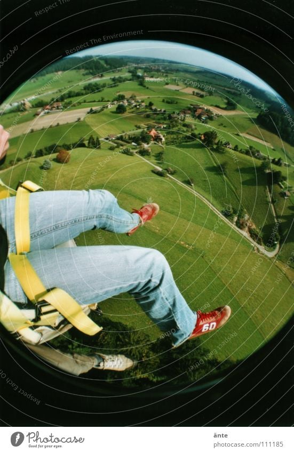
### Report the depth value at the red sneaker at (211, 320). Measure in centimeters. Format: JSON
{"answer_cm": 365.6}

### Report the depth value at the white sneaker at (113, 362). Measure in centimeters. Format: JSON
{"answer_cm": 367.1}

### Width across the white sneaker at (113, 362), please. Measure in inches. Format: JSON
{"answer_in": 3.7}

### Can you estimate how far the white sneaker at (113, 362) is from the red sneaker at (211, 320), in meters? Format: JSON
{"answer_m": 0.627}

